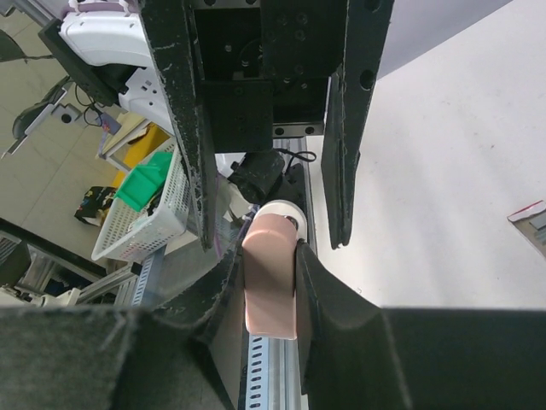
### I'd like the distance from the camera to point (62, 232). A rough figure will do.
Around 2.30m.

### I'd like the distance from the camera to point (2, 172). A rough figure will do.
Around 2.09m.

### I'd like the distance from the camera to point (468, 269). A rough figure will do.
Around 0.36m.

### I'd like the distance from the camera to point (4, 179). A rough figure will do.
Around 2.09m.

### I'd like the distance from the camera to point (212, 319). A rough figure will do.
Around 0.07m.

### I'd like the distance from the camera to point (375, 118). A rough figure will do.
Around 0.61m.

